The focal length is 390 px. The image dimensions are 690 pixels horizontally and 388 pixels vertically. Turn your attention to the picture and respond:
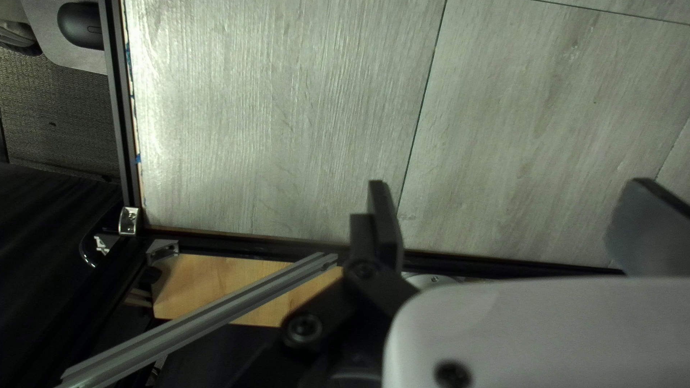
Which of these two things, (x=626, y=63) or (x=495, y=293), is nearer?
(x=495, y=293)

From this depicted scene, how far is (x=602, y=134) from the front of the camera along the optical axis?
1.471 ft

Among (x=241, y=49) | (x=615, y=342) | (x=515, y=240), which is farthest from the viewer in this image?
(x=515, y=240)

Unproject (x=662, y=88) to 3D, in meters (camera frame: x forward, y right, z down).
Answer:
(0.426, 0.346, -0.115)

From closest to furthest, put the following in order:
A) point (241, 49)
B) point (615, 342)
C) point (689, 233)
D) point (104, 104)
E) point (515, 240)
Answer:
point (615, 342) → point (689, 233) → point (241, 49) → point (515, 240) → point (104, 104)

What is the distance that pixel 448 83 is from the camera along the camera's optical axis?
0.414 m

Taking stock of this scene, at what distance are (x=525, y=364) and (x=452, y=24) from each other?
38.3cm

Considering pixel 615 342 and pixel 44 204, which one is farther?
pixel 44 204

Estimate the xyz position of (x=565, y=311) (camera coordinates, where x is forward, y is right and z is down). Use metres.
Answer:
(0.077, 0.043, 0.023)

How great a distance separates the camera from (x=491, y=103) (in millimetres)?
426

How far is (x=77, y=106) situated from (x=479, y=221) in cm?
139.4

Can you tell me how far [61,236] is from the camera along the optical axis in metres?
0.995

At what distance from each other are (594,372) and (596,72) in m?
0.445

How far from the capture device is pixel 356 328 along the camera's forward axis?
4.15 inches

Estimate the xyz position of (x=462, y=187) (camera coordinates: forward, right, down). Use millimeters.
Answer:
(473, 143, -8)

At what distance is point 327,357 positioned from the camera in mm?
101

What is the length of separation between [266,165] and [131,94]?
0.520ft

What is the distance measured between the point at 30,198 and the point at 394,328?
1.440m

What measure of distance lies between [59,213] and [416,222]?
108.7 centimetres

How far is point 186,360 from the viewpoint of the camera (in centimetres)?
81.7

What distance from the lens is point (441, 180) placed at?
1.536 feet

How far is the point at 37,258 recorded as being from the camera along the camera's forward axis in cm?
89.7

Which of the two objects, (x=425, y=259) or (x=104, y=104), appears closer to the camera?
(x=425, y=259)
